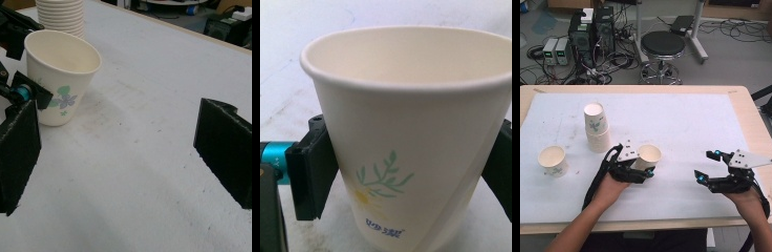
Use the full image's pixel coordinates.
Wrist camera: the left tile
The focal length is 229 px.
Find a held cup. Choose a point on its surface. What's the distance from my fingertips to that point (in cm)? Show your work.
Where the fingertips would meet: at (117, 143), depth ≈ 11.2 cm
Held cup: at (61, 79), depth ≈ 20.8 cm
Forward = object depth − fingertip depth = 20.8 − 11.2 = 9.6 cm
Right of the fingertips ≈ -4.3 cm
Down from the fingertips ≈ -5.1 cm
Distance = √(forward² + right² + down²) = √(9.6² + (-4.3)² + (-5.1)²) = 11.7 cm
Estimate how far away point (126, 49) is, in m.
0.411
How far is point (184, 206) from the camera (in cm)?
18.6
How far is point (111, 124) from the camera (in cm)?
26.2
